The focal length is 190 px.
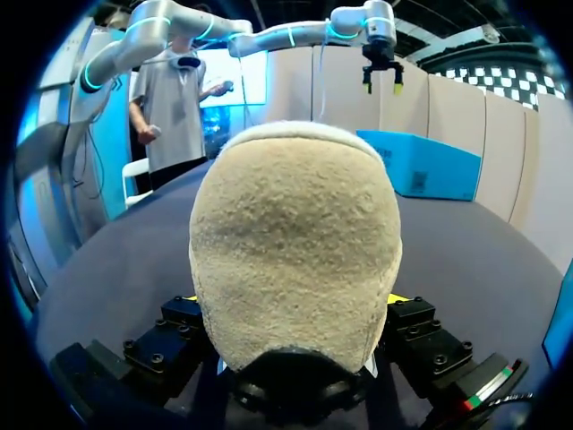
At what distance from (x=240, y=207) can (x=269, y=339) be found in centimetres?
4.3

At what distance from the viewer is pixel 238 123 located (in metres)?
1.819

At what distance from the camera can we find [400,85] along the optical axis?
0.366 meters

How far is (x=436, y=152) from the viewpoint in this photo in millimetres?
327

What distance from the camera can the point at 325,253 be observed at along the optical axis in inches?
2.11

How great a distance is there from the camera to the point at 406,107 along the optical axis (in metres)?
1.530

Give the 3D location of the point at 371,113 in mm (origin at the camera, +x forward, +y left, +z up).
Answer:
(1542, -706, 1051)

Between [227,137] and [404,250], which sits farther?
[227,137]

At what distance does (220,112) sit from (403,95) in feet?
6.501

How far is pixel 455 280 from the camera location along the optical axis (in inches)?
5.67

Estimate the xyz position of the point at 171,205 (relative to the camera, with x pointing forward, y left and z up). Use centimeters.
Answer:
(31.8, 25.8, 3.0)

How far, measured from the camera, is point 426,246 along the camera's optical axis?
20.5 cm

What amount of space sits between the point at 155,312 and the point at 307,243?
15.5cm

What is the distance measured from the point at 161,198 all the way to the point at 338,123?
175.3 cm

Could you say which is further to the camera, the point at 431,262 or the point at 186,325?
the point at 431,262

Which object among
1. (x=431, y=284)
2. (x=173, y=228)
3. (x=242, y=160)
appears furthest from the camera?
(x=173, y=228)

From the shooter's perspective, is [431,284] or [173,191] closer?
[431,284]

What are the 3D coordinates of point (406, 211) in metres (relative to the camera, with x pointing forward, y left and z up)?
(0.305, -0.195, 0.016)

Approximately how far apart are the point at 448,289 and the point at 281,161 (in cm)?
19.6

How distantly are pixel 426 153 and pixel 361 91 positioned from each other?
1623 mm

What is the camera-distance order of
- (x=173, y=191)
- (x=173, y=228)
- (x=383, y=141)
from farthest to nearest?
(x=383, y=141) > (x=173, y=191) > (x=173, y=228)

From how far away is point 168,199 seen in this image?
348 mm

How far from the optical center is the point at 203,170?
613mm
